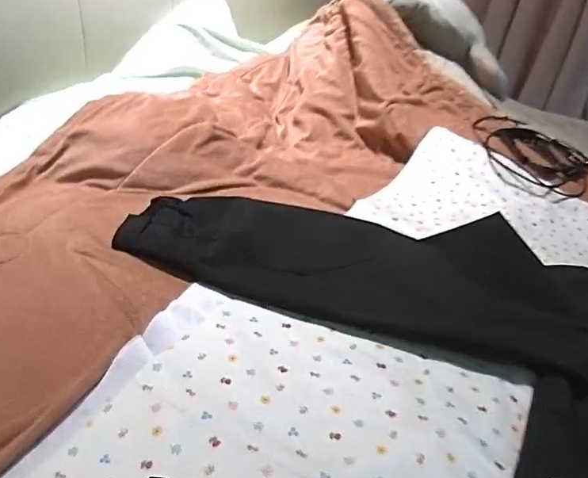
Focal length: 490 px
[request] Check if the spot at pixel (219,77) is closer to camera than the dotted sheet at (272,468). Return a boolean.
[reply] False
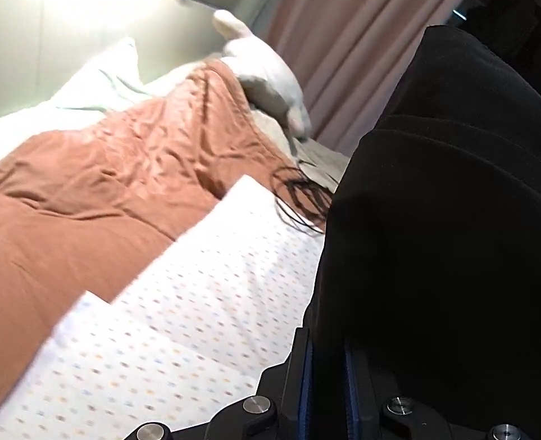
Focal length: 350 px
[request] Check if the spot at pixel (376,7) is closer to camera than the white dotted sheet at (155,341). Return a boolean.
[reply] False
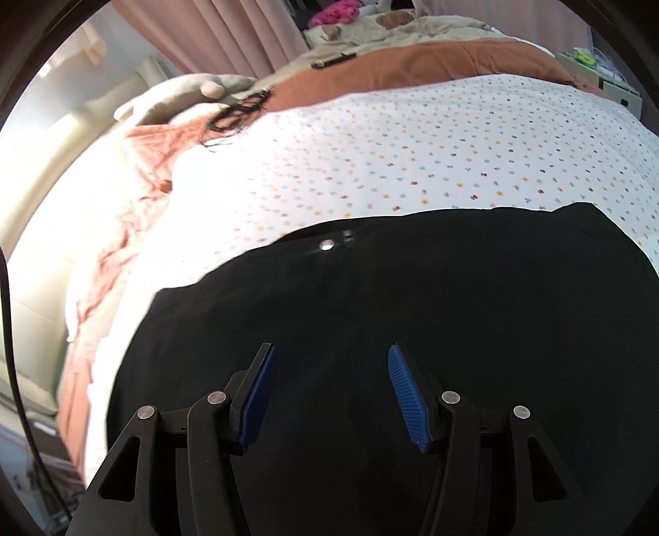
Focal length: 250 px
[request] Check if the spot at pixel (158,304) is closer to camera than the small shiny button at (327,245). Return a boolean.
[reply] False
